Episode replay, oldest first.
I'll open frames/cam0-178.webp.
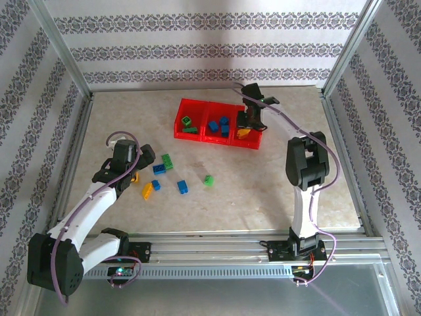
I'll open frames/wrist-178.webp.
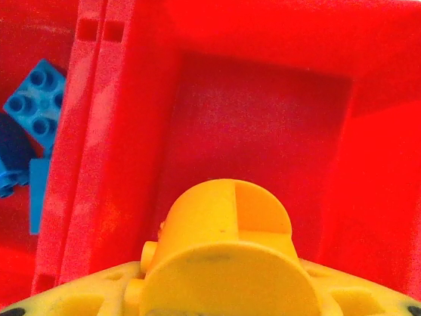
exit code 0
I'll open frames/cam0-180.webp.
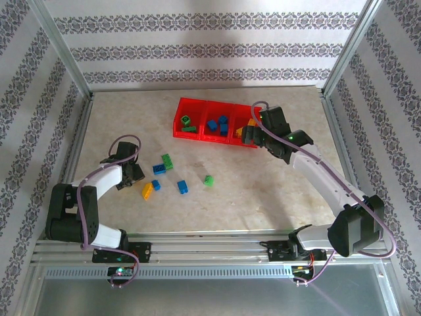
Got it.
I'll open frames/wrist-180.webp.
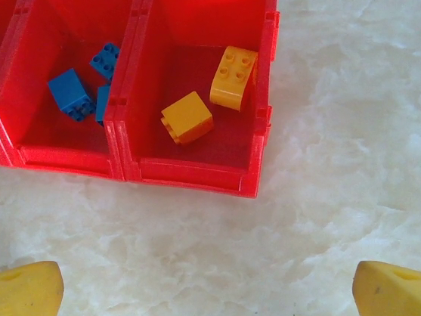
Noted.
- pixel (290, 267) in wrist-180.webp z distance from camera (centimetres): 27
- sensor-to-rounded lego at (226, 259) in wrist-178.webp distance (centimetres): 6
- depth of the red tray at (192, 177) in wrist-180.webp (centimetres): 26
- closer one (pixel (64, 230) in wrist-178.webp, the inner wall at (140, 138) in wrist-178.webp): pixel (64, 230) in wrist-178.webp
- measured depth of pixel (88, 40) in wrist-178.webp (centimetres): 10
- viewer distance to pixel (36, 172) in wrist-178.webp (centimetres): 15
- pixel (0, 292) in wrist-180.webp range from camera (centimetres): 7
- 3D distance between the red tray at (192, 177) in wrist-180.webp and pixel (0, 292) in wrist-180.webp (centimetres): 19
